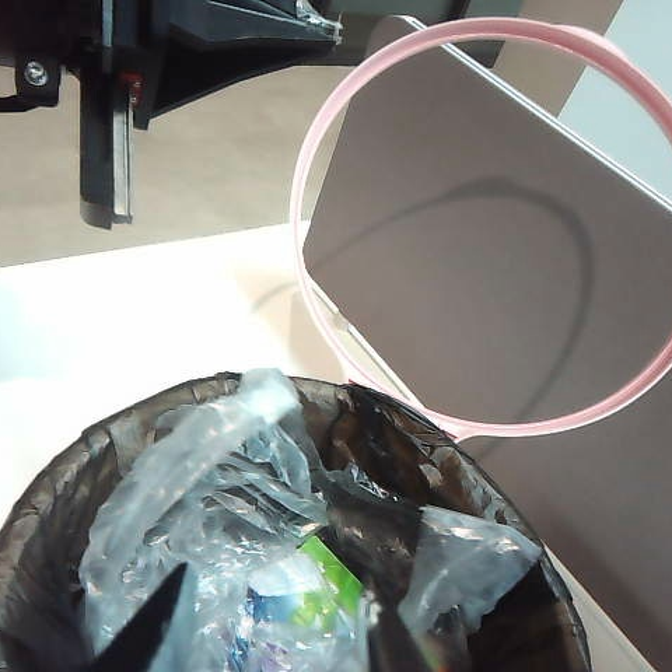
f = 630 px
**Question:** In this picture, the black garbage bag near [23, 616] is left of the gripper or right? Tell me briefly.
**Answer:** Confirmed: left.

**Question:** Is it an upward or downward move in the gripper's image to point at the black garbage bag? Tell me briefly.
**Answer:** Needs to go down.

